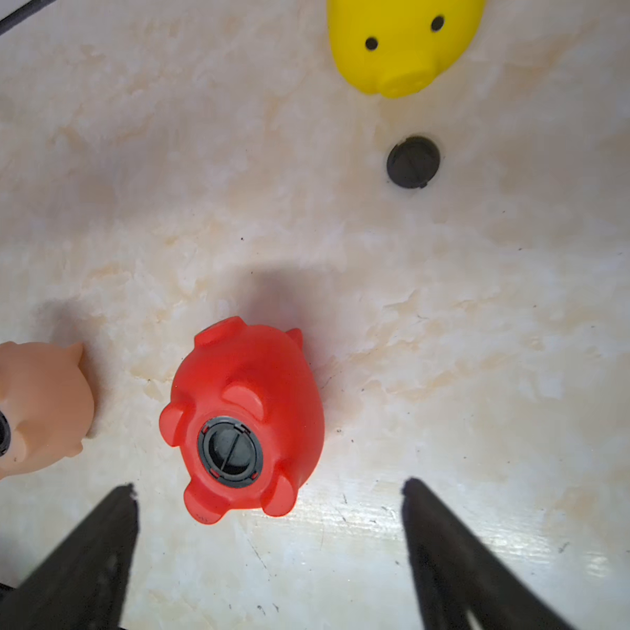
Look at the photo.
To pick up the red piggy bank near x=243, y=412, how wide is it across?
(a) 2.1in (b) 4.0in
b
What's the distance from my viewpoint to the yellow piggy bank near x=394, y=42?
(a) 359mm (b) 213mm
b
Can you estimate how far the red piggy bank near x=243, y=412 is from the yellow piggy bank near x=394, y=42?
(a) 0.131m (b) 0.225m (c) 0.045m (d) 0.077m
b
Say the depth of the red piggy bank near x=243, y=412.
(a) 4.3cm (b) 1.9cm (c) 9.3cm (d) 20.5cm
d
